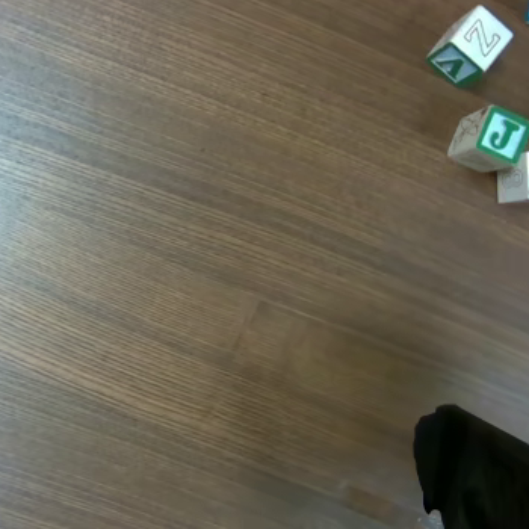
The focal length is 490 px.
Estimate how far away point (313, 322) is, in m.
0.328
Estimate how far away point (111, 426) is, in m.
0.318
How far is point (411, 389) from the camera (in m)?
0.334
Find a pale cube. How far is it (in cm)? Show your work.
Position in the image: (469, 47)
Opposite edges: (450, 29), (491, 65)
Span in the image = sqrt((491 - 450)^2 + (65 - 29)^2) = 55 px
Physical span: about 3.4 cm
Distance from the camera = focal length * physical span / span in the image = 490 * 3.4 / 55 = 30.3 cm
